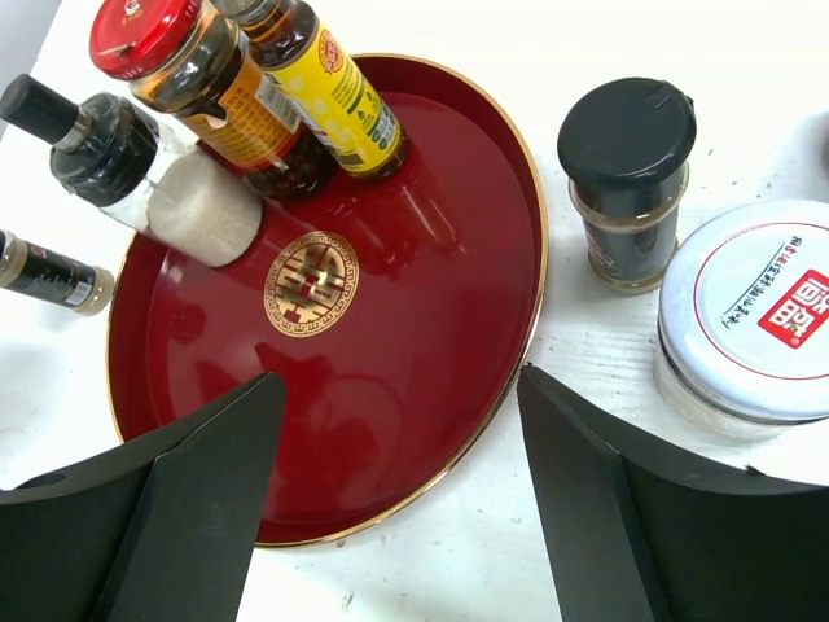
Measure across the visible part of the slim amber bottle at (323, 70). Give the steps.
True span ≈ 3.5 cm
Edges: (290, 97), (346, 53)
Span in the image = sqrt((346 - 290)^2 + (97 - 53)^2) = 71 px
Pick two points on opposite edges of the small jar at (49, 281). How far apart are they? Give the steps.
True span ≈ 3.6 cm
Edges: (42, 300), (60, 254)
Span in the image = sqrt((60 - 42)^2 + (300 - 254)^2) = 49 px
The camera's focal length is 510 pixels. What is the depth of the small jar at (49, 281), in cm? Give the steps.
Depth = focal length * true span / span in the image = 510 * 3.6 / 49 = 37.5 cm
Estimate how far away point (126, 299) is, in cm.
35.9
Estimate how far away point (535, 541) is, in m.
0.23
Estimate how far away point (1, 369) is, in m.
0.43
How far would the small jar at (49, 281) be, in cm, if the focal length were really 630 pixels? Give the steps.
Depth = focal length * true span / span in the image = 630 * 3.6 / 49 = 46.3 cm
